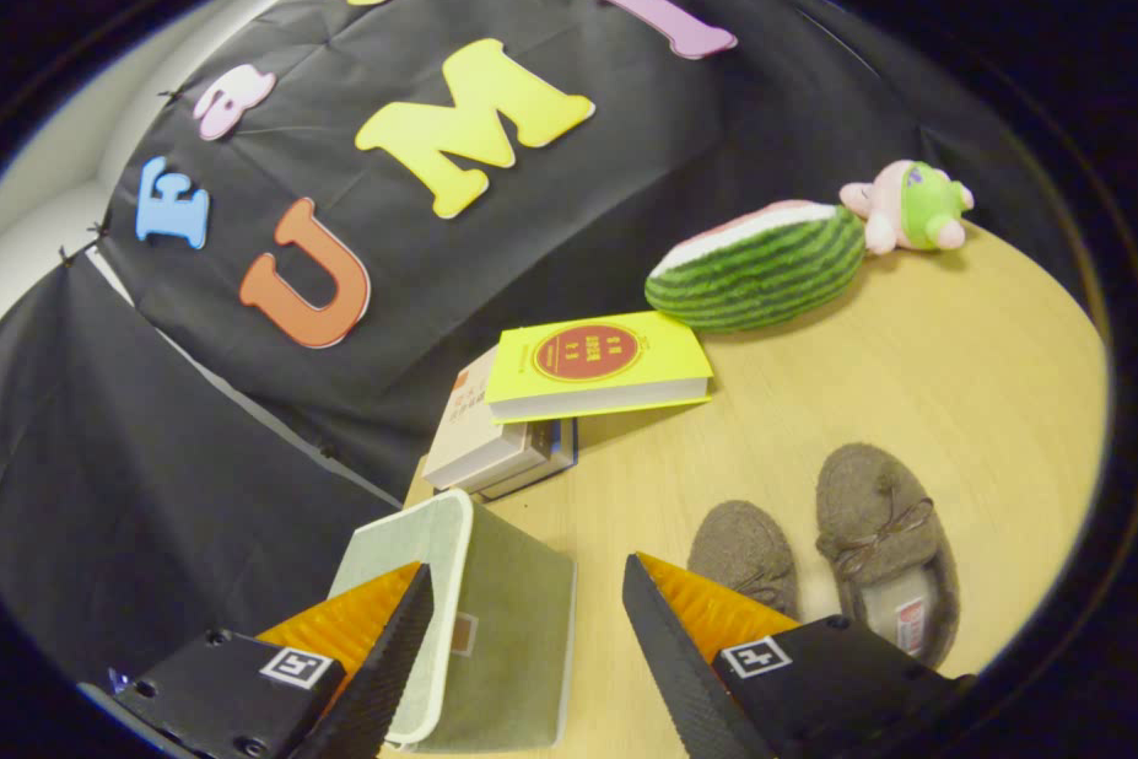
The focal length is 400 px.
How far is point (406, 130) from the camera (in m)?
0.490
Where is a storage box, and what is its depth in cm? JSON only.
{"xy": [484, 633], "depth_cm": 23.7}
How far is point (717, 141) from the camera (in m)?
0.448
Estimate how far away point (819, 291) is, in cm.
32.7
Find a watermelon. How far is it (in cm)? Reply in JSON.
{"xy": [756, 270], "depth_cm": 34.6}
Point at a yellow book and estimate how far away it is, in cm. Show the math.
Location: (609, 362)
Edge pixels: (490, 377), (703, 353)
Apparent size = sqrt((703 - 490)^2 + (377 - 353)^2) = 214 px
Physical size ≈ 26.1 cm
Distance = focal length * physical size / apparent size = 400 * 26.1 / 214 = 48.8 cm
